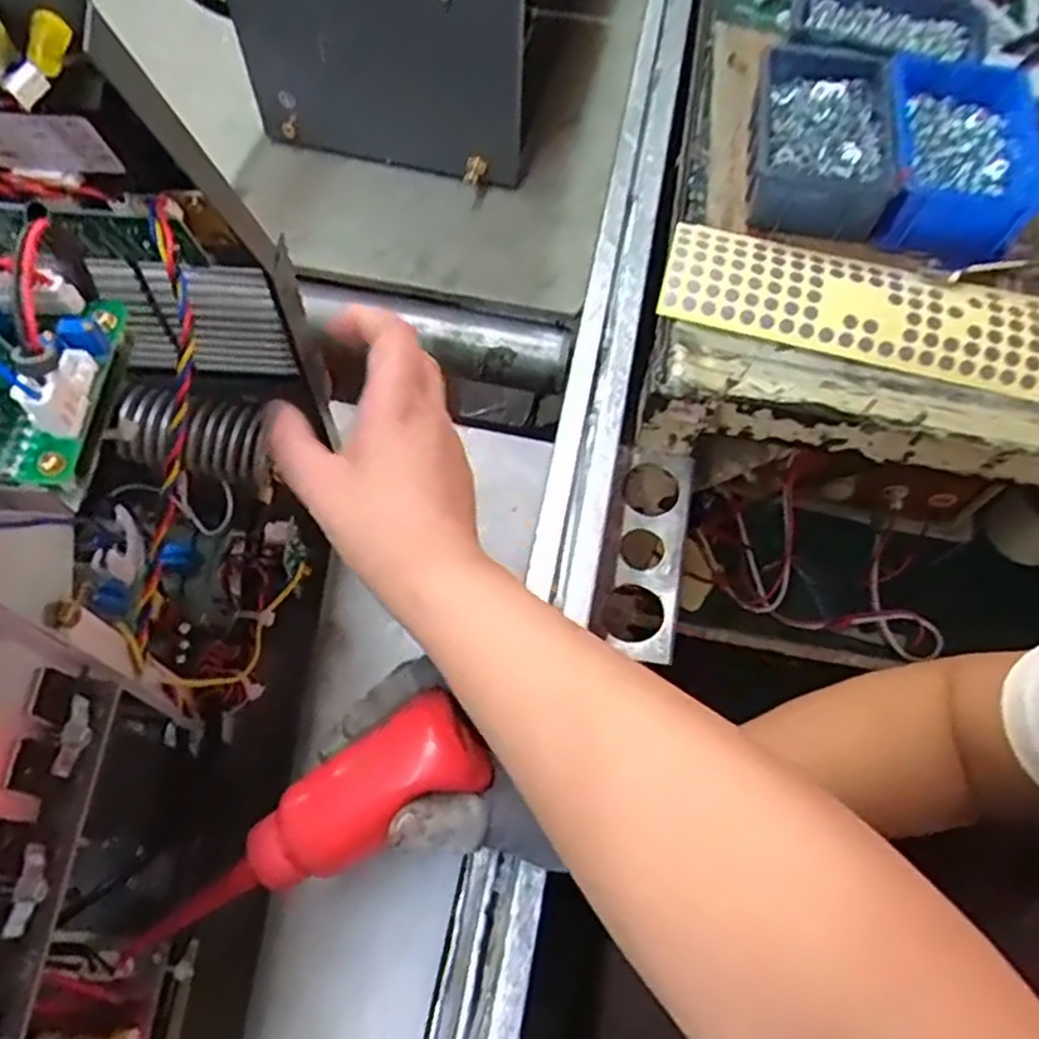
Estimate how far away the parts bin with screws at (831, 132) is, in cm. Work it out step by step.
Edges: (823, 48), (825, 239)
Physical span ~ 14.3 cm
Span in the image = sqrt((825 - 823)**2 + (239 - 48)**2) = 191 px
Focal length ~ 770 px
Depth = focal length * physical span / span in the image = 770 * 14.3 / 191 = 57.6 cm
